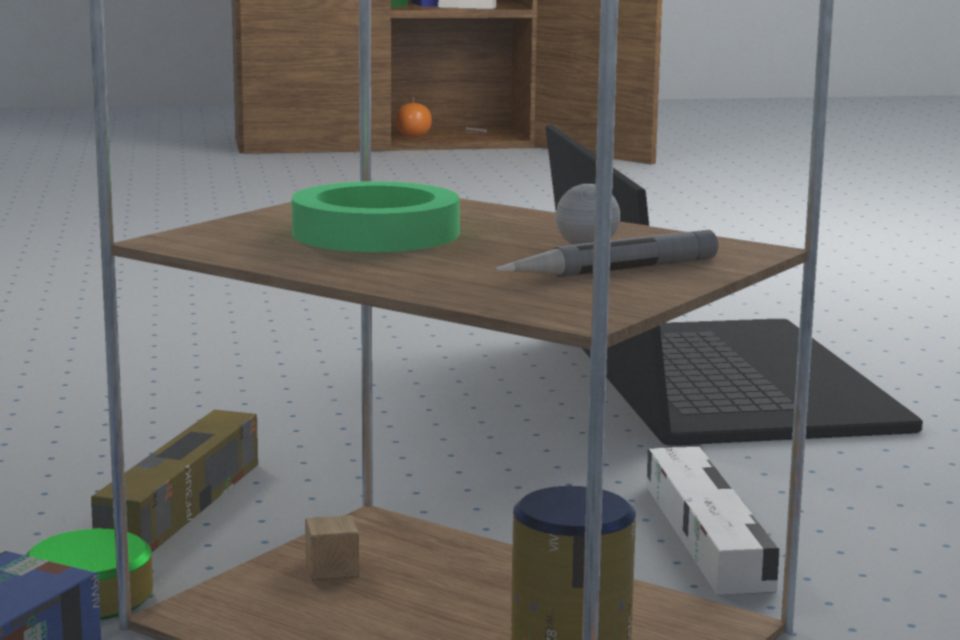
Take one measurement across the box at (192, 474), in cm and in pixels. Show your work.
Actual size: about 5.8 cm
Edges: (167, 443), (214, 500)
Size in pixels = sqrt((214 - 167)^2 + (500 - 443)^2) = 74 px
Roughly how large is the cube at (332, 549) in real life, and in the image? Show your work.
Actual size: about 4.3 cm
Edges: (330, 517), (334, 578)
Size in pixels = sqrt((334 - 330)^2 + (578 - 517)^2) = 61 px
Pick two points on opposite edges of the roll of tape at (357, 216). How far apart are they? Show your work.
Actual size: about 10.4 cm
Edges: (292, 216), (458, 216)
Size in pixels = 458 - 292 = 166 px
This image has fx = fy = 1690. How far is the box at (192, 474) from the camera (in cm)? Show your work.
Depth = focal length * actual size / size in pixels = 1690 * 5.8 / 74 = 132.5 cm
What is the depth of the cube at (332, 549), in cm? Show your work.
Depth = focal length * actual size / size in pixels = 1690 * 4.3 / 61 = 119.1 cm
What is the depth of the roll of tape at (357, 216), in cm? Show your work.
Depth = focal length * actual size / size in pixels = 1690 * 10.4 / 166 = 105.9 cm
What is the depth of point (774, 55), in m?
3.655
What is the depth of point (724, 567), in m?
1.170
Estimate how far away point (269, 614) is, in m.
1.122
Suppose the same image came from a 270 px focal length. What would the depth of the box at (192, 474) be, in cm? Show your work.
Depth = focal length * actual size / size in pixels = 270 * 5.8 / 74 = 21.2 cm
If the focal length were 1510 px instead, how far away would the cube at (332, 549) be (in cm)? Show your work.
Depth = focal length * actual size / size in pixels = 1510 * 4.3 / 61 = 106.4 cm
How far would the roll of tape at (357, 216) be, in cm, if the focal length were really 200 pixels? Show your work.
Depth = focal length * actual size / size in pixels = 200 * 10.4 / 166 = 12.5 cm
